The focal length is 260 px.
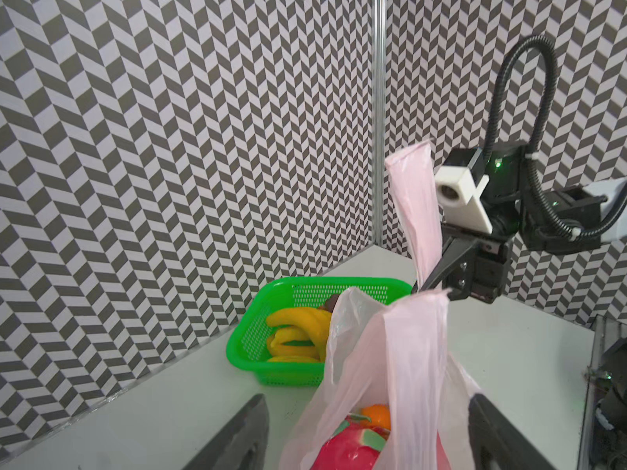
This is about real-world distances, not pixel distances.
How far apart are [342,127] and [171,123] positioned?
452 millimetres

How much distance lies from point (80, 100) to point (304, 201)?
0.46 metres

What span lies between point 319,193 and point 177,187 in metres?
0.38

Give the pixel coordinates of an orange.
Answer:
(376, 415)

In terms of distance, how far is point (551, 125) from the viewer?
535 mm

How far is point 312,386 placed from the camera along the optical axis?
0.51 m

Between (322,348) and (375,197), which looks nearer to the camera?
(322,348)

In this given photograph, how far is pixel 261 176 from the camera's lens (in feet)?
2.29

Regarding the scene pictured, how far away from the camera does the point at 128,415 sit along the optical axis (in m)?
0.53

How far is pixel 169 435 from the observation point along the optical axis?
48.3 cm

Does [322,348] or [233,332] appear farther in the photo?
[233,332]

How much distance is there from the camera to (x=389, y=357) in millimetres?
121

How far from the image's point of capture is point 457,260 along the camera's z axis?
0.24 metres

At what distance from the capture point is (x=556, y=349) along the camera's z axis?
0.48m

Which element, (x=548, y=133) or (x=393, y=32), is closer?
(x=548, y=133)

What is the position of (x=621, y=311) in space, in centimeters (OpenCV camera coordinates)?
(75.4, 16.9, 50.3)

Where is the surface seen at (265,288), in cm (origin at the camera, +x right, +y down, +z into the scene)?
(-10.7, 12.6, 65.6)

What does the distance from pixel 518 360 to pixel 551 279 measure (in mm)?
287
